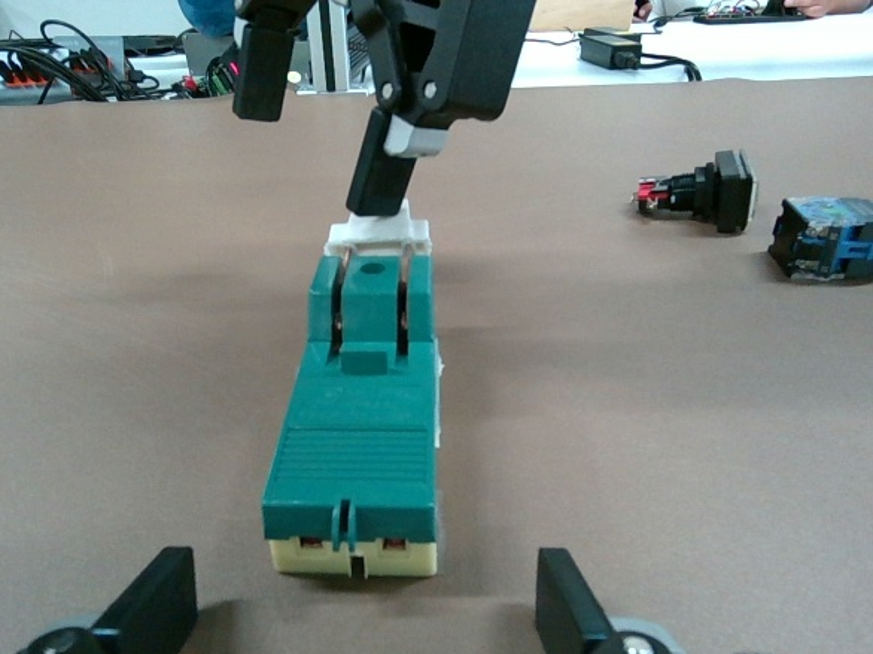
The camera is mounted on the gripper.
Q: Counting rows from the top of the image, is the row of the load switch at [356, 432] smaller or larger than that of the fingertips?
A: smaller
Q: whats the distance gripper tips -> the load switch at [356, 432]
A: 4.4 centimetres
